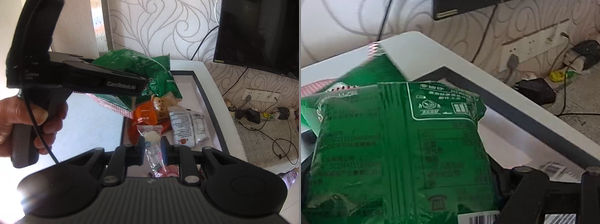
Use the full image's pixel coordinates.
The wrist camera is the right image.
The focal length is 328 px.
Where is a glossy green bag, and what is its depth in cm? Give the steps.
Location: (403, 152)
Edges: (310, 172), (489, 156)
Size in the image = √((489 - 310)² + (172 - 156)²) = 180 px
Real size ≈ 6.1 cm
Distance from the camera = focal length × real size / size in the image = 328 × 6.1 / 180 = 11.1 cm
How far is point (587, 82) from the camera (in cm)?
101.1
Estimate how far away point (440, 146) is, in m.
0.107
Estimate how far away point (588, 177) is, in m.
0.089
